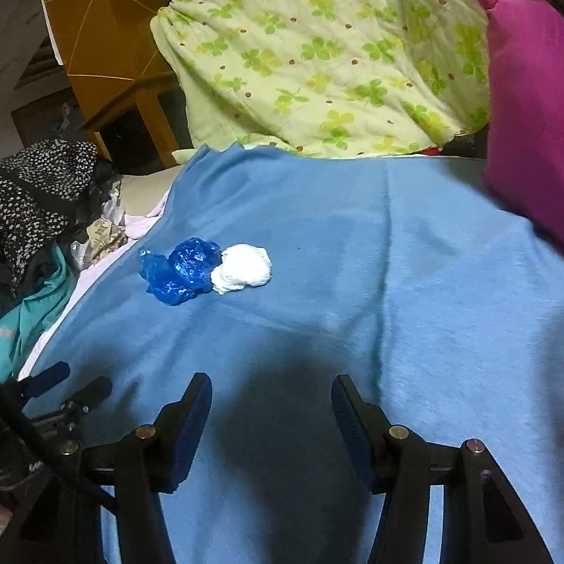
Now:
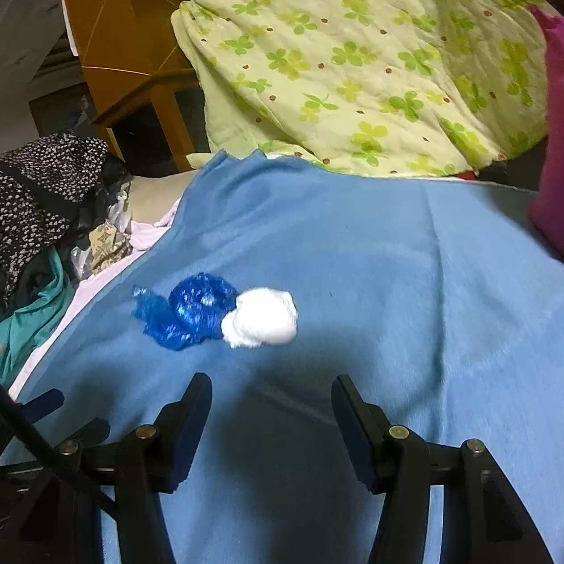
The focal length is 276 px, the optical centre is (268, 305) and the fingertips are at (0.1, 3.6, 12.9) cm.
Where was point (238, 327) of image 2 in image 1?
[224, 275]
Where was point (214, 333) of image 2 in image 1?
[205, 285]
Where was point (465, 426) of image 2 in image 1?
[407, 326]
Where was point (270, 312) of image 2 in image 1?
[248, 260]
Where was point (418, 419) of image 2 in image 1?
[366, 322]
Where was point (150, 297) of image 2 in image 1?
[153, 257]
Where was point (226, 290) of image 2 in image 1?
[213, 248]
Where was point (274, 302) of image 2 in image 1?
[252, 254]
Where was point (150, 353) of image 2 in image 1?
[152, 311]
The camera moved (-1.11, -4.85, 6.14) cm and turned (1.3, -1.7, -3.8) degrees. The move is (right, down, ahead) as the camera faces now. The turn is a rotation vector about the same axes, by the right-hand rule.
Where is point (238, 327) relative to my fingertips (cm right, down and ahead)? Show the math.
Match in image 1: (224, 275)
Lens distortion: small
With the camera's turn undone = (224, 275) rotated by (-1.3, 1.7, 3.8) degrees = (234, 279)
Disparity in y = 279 - 327 = -48 px
Pixels from centre = 279 - 305 = -26 px
Depth = (focal length * move down - pixels from centre * move ahead) / disparity = (276 * (-4.85) - (-26) * 6.14) / (-48) = (-1338.6 - (-159.64)) / (-48) = -1178.96 / (-48) = 24.6 cm
Right of the camera = (x - centre x) * depth / focal length = (238 - 268) * 24.6 / 276 = -2.7 cm
Down from the camera = (y - centre y) * depth / focal length = (327 - 305) * 24.6 / 276 = 2.0 cm
From the fingertips = (right, down, depth) - fingertips = (-2.7, 2.0, 24.6) - (0.1, 3.6, 12.9) = (-2.8, -1.6, 11.7) cm
If I closed now, would that point be between the fingertips? no
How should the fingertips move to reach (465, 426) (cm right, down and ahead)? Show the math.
Match in image 1: (407, 326)
Lens distortion: too large to triangulate
Estimated depth: about 12.9 cm
Right of the camera: about 12.5 cm
Down from the camera: about 7.6 cm
From the fingertips = (right, down, depth) - fingertips = (12.5, 7.6, 12.9) - (0.1, 3.6, 12.9) = (12.4, 4.0, 0.0) cm
If I closed now, would that point be between the fingertips? no
